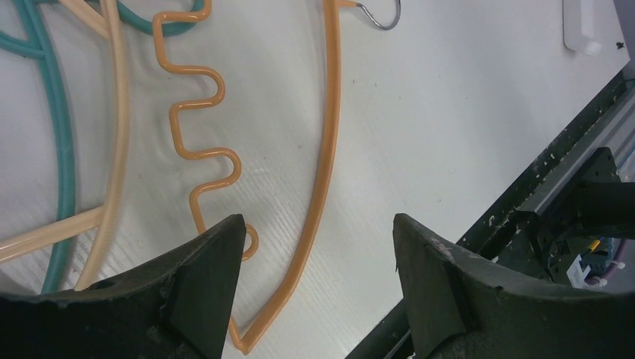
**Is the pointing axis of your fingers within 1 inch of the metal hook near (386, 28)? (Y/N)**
N.

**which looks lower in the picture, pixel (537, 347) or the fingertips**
Pixel (537, 347).

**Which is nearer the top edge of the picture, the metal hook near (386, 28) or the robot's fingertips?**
The metal hook near (386, 28).

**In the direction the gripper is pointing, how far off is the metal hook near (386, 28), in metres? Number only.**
0.186

